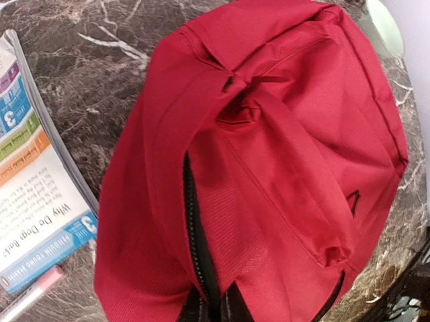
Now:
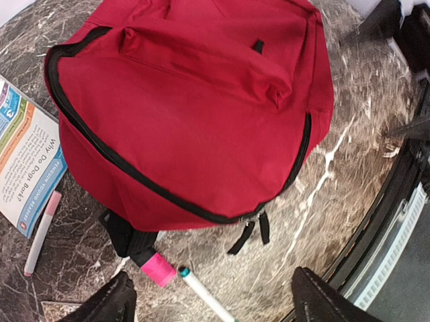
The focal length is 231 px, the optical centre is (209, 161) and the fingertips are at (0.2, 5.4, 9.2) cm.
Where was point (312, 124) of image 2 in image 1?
[341, 284]
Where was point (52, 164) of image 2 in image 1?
[59, 235]
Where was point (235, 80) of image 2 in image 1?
[316, 234]
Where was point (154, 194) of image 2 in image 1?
out of view
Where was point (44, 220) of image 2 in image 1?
[35, 292]
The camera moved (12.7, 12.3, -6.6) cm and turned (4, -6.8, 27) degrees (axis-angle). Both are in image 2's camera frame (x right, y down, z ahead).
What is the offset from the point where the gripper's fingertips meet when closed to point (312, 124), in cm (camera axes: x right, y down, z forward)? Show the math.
Same point in image 1: (341, 284)
Lens distortion: too large to triangulate
Depth ≈ 27.2 cm
Right of the camera ≈ 13.2 cm
Down from the camera ≈ -4.8 cm
From the fingertips = (right, down, depth) − fingertips = (13.2, -4.8, 27.2) − (0.2, 5.4, 9.2) = (13.0, -10.2, 18.0) cm
Is that point where the fingertips would close? no
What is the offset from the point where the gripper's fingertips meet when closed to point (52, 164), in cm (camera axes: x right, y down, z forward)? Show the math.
Same point in image 1: (59, 235)
Lens distortion: too large to triangulate
Depth ≈ 24.0 cm
Right of the camera ≈ -19.3 cm
Down from the camera ≈ 0.3 cm
From the fingertips = (right, down, depth) − fingertips = (-19.3, 0.3, 24.0) − (0.2, 5.4, 9.2) = (-19.5, -5.1, 14.8) cm
Is that point where the fingertips would close? no
